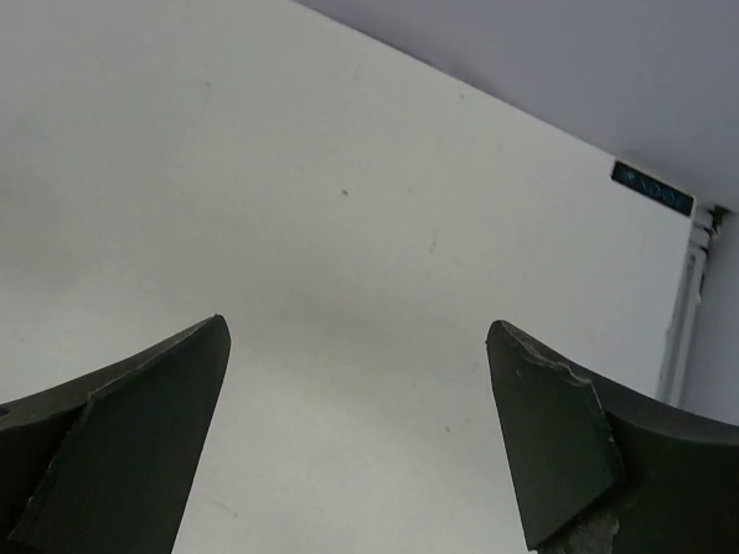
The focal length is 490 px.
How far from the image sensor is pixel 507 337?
0.129 m

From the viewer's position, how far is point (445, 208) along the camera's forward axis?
0.542m

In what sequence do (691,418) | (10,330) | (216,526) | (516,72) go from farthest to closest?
(516,72)
(10,330)
(216,526)
(691,418)

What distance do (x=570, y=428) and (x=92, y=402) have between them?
0.084m

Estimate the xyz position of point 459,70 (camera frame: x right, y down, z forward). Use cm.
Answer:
(11.3, -26.0, 60.6)

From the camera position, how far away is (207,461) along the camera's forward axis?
0.422 metres

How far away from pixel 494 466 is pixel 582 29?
1.472ft

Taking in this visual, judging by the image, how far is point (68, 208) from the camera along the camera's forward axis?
48.5 cm

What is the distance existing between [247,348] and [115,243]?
169 millimetres

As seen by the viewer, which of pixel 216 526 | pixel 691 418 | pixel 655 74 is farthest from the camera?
pixel 655 74

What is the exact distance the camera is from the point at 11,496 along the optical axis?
0.063m

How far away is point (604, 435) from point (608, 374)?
48.2 centimetres

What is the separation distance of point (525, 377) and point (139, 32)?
63.3cm

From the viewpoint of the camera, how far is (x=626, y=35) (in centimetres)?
47.9

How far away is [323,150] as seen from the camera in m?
0.546

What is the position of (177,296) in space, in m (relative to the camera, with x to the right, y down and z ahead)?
(-0.184, 0.019, 0.469)

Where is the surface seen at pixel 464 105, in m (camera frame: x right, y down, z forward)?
(0.117, -0.211, 0.595)

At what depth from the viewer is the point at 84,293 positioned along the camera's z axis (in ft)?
1.507

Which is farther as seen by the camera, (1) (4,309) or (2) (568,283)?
(2) (568,283)

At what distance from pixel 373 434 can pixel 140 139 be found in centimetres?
39.3

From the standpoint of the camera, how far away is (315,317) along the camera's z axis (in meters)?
0.480

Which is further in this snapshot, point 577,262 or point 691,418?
point 577,262

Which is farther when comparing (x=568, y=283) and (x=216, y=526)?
(x=568, y=283)
